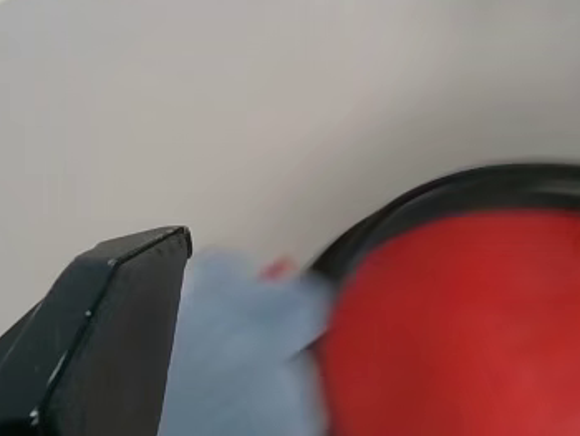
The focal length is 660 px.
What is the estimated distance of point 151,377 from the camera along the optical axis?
0.09m

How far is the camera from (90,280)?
76 millimetres

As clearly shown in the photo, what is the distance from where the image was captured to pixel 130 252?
8.4 cm

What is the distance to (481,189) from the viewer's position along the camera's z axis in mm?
242

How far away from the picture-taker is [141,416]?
0.08m

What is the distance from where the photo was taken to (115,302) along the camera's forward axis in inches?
2.97

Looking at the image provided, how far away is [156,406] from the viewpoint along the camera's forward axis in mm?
89

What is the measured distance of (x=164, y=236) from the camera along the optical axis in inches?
3.94
